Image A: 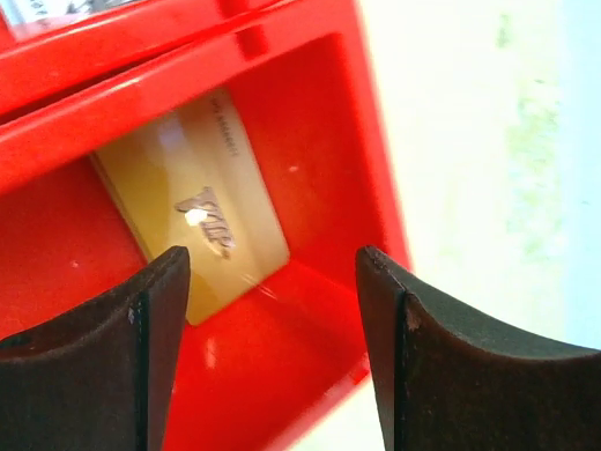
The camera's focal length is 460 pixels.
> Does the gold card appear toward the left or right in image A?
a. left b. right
a.
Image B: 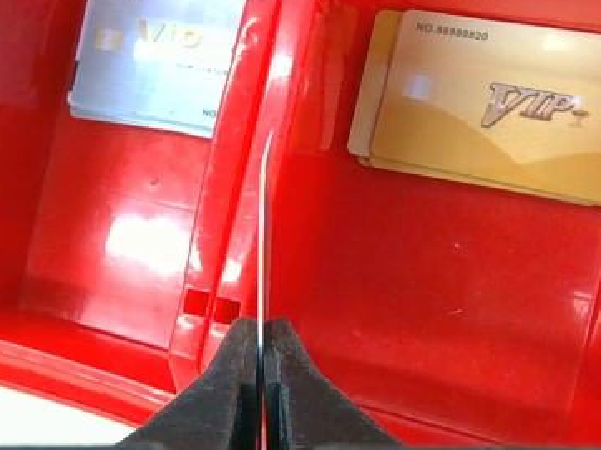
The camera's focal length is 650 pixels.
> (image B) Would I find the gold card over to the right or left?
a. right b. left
a.
